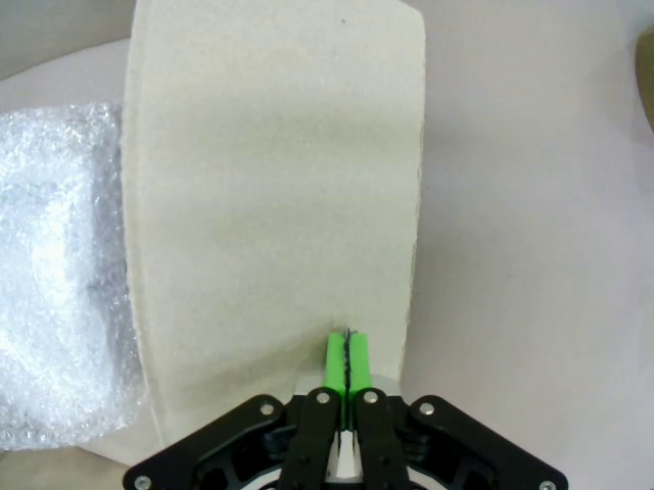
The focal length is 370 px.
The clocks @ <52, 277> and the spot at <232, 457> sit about 0.14 metres from each other.
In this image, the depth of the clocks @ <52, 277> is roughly 0.15 metres.
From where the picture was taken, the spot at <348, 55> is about 0.12 metres away.
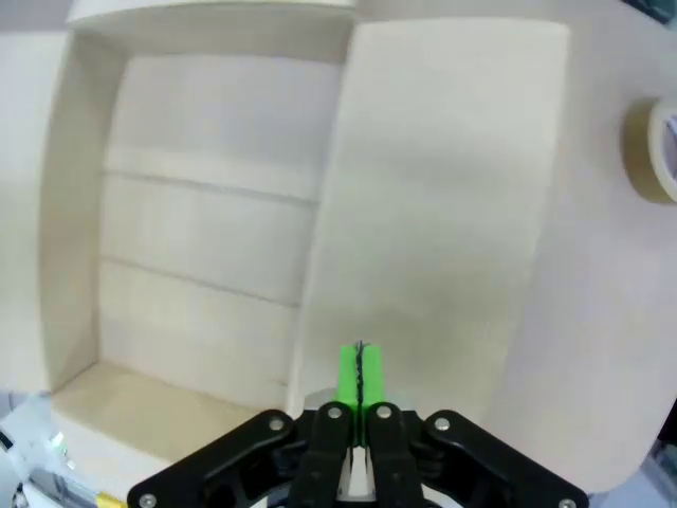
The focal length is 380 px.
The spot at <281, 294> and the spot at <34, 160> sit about 0.26 metres from each other.
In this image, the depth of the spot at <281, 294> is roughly 0.35 metres.
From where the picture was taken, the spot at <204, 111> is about 0.32 metres away.
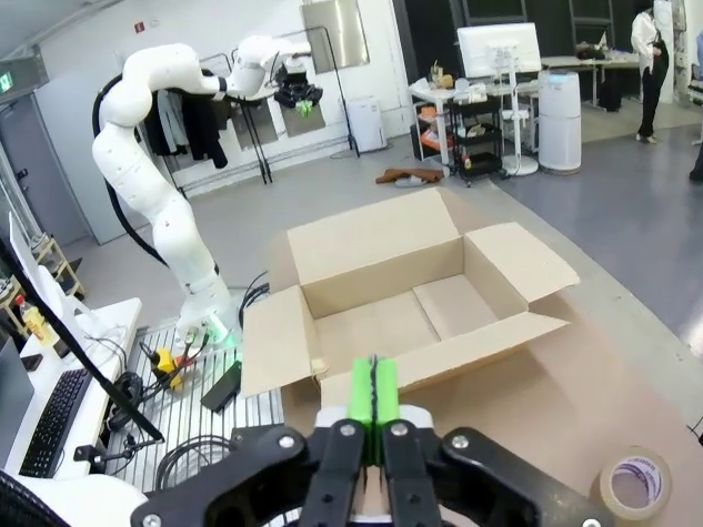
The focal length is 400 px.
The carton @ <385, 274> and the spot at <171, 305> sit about 2.25 metres from each other.
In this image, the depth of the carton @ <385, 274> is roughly 0.80 metres.
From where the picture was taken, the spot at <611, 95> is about 4.29 metres away.
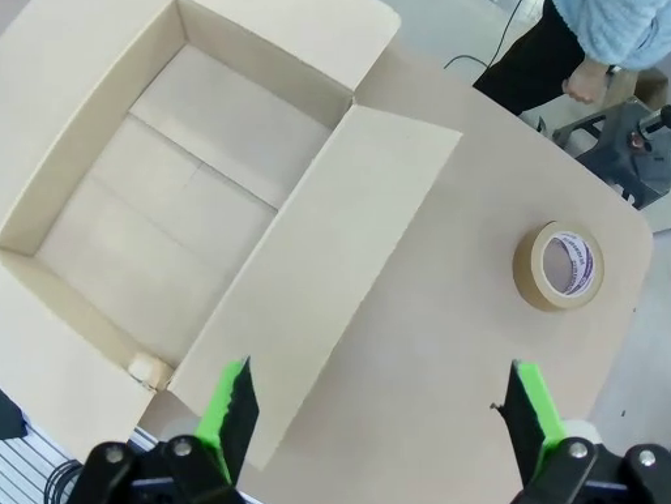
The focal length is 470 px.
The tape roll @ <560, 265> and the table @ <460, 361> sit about 0.19 metres from each other.
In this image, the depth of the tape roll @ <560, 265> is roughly 0.58 metres.
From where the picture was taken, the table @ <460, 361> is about 0.54 metres away.
